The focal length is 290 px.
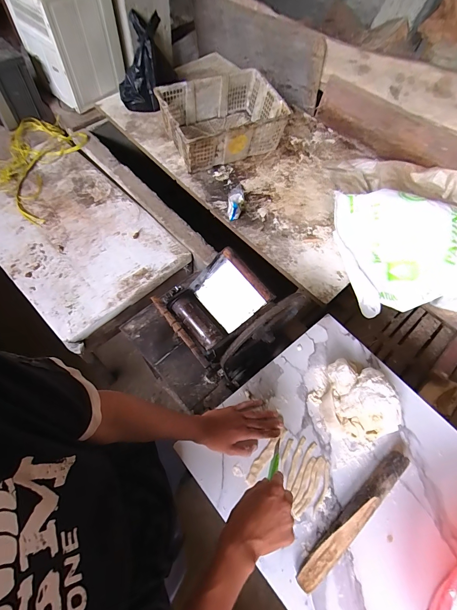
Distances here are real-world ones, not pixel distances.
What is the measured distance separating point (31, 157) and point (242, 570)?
4.928ft

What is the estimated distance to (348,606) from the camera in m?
0.48

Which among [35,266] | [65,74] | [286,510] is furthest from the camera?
[65,74]

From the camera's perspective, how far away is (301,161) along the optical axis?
1346 millimetres

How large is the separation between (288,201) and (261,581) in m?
1.54

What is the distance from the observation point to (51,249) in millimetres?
1023

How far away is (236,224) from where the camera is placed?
1.15m

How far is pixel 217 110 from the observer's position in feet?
4.59

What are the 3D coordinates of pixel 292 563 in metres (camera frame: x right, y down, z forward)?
(0.114, 0.466, 0.499)

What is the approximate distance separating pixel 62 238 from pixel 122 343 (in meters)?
0.59

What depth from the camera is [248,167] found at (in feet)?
4.26

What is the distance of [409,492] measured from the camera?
57.3cm

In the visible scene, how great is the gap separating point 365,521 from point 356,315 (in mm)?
781

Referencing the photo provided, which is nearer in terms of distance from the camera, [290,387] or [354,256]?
[290,387]

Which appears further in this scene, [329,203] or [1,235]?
[329,203]

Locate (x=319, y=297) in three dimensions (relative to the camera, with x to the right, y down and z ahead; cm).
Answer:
(30.9, -2.3, 102.2)

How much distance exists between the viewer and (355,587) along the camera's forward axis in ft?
1.62

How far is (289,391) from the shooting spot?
65.1cm

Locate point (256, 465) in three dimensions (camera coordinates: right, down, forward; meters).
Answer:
(0.056, 0.325, 0.571)

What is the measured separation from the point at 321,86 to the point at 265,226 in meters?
0.81

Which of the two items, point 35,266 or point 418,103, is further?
point 418,103

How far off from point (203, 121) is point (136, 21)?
438 mm

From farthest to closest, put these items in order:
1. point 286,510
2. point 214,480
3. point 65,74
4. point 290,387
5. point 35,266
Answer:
point 65,74, point 35,266, point 290,387, point 214,480, point 286,510
